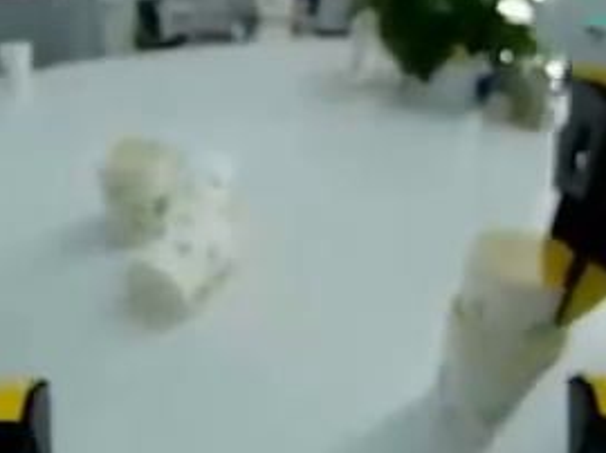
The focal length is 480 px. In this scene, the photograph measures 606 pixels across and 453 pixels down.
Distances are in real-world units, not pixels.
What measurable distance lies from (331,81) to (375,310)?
69.4 centimetres

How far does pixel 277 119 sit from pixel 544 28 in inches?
24.70

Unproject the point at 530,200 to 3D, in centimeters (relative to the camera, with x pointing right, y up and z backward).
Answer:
(30.0, 2.9, -58.0)

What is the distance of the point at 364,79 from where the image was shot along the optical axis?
990 millimetres

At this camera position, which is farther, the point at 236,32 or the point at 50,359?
the point at 236,32

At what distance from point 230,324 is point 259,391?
68mm

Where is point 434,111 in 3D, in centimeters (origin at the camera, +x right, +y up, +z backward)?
(25.2, 21.7, -87.2)

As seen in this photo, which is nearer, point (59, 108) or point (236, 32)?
point (59, 108)

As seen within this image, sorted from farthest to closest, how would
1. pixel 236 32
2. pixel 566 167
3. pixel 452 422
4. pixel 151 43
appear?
1. pixel 151 43
2. pixel 236 32
3. pixel 452 422
4. pixel 566 167

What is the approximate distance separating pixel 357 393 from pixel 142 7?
2.837m

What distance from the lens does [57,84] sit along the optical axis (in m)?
0.853

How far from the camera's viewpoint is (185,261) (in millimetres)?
345

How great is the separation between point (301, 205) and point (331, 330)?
0.190 metres

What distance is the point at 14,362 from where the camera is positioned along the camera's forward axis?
0.960ft

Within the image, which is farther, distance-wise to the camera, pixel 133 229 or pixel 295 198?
pixel 295 198

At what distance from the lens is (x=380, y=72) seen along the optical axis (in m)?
1.083

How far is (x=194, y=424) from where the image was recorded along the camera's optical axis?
0.278 m

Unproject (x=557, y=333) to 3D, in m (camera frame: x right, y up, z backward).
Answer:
(0.137, -0.060, -0.228)

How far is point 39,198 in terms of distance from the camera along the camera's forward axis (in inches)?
19.01

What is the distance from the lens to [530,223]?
1.735 feet

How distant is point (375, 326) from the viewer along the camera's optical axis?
37.1 centimetres

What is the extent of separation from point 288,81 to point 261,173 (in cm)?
43.3

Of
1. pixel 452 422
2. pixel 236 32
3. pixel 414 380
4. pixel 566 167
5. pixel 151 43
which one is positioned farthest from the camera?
pixel 151 43
